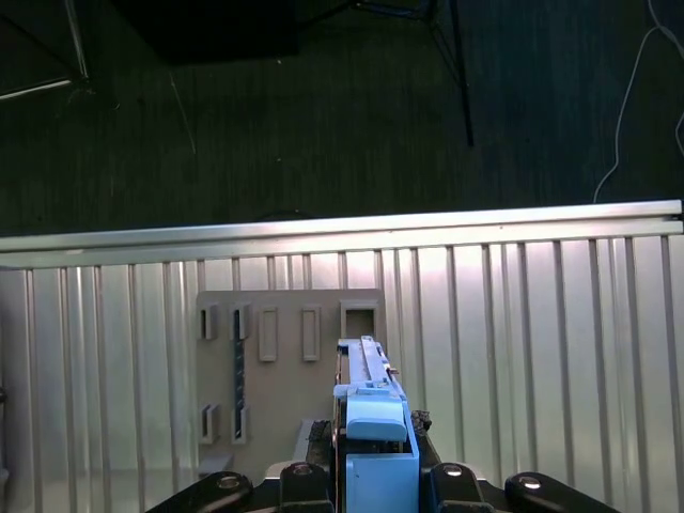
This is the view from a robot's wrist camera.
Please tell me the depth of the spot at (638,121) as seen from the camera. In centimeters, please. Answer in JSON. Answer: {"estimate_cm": 129.8}
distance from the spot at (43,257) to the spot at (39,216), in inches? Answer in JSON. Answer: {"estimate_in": 41.2}
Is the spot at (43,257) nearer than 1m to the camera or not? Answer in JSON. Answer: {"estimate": true}
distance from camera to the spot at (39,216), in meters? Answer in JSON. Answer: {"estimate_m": 1.313}
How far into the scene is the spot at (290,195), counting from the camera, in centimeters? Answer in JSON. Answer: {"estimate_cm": 130.4}
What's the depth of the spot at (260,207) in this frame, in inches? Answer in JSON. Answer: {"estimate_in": 51.4}
